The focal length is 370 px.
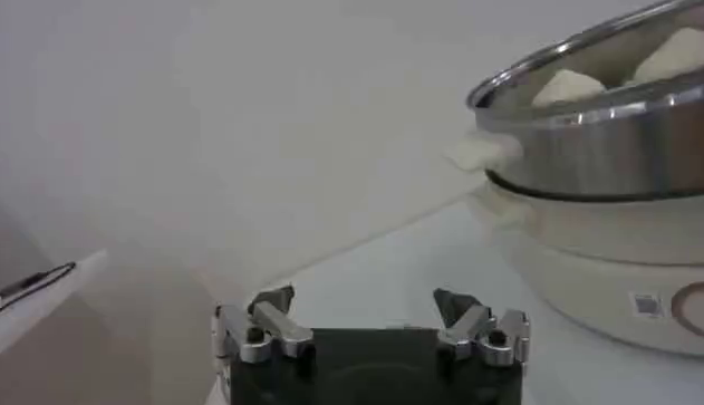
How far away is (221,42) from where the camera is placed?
57.5 cm

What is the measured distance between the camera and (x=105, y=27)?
0.558 metres

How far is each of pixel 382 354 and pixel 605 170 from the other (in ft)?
0.663

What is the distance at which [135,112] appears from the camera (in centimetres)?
60.3

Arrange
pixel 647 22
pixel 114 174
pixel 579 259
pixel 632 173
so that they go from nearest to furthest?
pixel 632 173
pixel 579 259
pixel 647 22
pixel 114 174

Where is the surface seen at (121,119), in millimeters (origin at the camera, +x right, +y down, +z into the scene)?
(-385, -138, 606)

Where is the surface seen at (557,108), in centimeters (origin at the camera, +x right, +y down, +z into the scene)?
(13.1, -6.0, 23.6)

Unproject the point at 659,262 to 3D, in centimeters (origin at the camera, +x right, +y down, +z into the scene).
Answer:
(21.1, 4.1, 25.2)

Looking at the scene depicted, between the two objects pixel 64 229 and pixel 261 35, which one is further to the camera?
pixel 64 229

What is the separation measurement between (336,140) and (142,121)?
0.326 m

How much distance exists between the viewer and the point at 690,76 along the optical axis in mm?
193

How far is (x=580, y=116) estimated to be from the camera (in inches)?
8.96

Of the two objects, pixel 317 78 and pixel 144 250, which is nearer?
pixel 317 78

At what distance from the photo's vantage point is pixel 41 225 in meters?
0.658

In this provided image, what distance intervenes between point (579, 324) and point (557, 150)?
0.192 m

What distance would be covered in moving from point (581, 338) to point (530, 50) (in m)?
0.461

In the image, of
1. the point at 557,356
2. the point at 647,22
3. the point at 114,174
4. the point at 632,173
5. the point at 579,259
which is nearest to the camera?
the point at 632,173

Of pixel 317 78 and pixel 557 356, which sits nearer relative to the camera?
pixel 557 356

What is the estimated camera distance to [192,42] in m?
0.573

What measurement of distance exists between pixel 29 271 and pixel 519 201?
0.852 m

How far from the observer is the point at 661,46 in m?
0.357

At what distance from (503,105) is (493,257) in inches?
7.96

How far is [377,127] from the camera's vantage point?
2.074 ft
